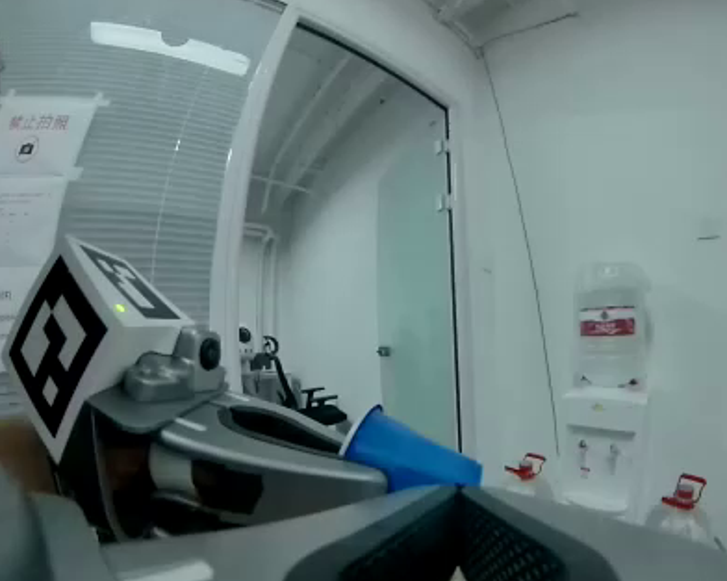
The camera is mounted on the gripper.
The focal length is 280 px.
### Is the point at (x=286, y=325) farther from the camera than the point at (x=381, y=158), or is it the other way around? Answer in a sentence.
The point at (x=286, y=325) is farther.

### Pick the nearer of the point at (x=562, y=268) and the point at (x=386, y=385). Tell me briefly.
the point at (x=562, y=268)

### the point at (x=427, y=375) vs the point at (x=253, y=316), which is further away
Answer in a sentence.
The point at (x=253, y=316) sits farther back.

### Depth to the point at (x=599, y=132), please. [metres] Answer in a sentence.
It's about 1.0 metres away.

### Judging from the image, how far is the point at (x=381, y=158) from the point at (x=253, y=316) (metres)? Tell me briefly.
Just about 3.0 metres.

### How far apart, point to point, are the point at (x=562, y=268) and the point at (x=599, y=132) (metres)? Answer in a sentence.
It's about 0.7 metres.

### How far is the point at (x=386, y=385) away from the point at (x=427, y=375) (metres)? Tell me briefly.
Somewhere around 0.5 metres.

